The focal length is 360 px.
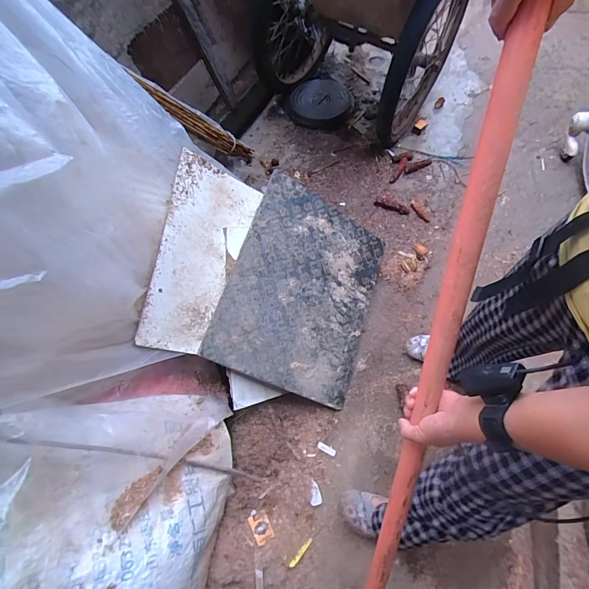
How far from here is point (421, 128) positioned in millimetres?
1620

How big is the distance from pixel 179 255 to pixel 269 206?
0.316 meters

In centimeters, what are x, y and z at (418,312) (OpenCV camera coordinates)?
(42.1, 6.0, 120.8)

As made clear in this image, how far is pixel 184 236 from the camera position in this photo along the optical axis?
883mm

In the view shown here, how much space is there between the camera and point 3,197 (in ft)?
1.619

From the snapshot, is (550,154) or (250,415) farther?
(550,154)

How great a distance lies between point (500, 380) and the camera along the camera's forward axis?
1.339ft

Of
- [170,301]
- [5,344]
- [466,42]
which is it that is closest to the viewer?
[5,344]

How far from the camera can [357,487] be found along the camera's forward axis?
0.983m

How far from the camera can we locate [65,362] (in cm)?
64.6

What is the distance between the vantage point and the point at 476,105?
5.459 feet

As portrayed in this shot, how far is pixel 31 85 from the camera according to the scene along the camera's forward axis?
58.2 cm

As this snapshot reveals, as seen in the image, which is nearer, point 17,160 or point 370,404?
point 17,160

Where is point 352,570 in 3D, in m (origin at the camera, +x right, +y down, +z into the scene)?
(0.147, 0.705, 0.906)

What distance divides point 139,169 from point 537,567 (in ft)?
4.229

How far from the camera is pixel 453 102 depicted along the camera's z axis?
1.670 meters

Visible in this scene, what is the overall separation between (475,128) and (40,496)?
1.955 m

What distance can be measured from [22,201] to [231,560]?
2.786ft

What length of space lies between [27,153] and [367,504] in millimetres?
1014

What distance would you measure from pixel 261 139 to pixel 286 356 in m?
1.102

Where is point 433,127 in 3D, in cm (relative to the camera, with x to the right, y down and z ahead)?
(63.8, -76.7, 162.6)

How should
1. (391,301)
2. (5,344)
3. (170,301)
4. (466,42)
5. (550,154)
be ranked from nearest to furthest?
(5,344), (170,301), (391,301), (550,154), (466,42)

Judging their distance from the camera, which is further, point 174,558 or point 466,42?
point 466,42
